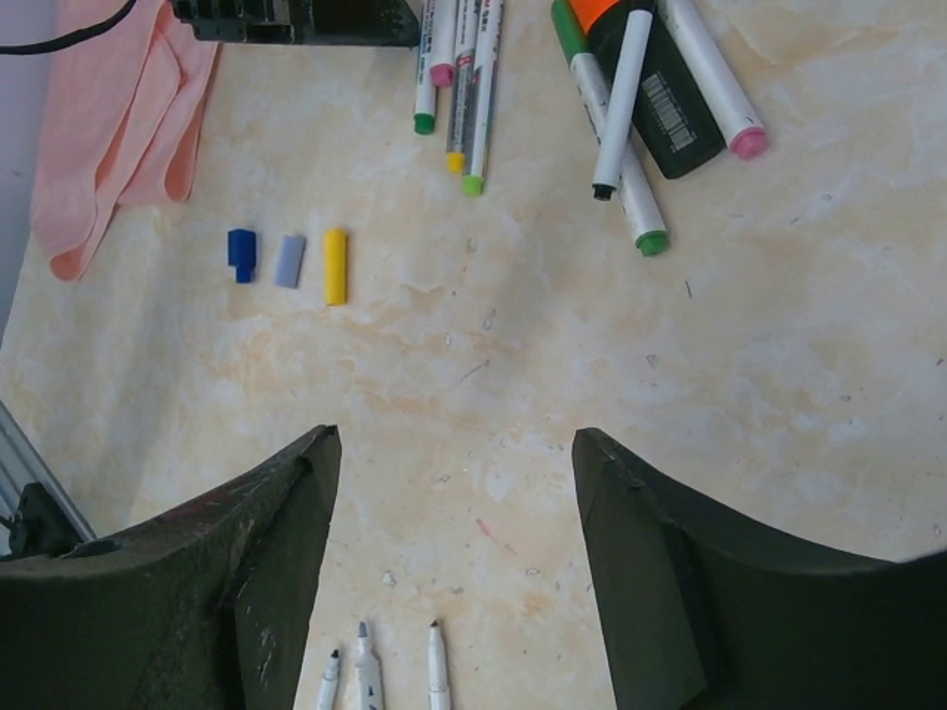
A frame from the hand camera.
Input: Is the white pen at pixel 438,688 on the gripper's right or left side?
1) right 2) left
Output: 2
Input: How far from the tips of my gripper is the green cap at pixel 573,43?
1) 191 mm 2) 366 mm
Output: 1
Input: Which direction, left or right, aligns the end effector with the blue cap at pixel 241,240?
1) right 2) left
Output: 2
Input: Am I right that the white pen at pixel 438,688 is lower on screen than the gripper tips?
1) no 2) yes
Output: 2
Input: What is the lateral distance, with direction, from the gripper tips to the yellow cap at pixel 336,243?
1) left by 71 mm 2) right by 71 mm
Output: 1
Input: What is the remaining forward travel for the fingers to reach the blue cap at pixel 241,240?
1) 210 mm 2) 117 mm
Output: 1
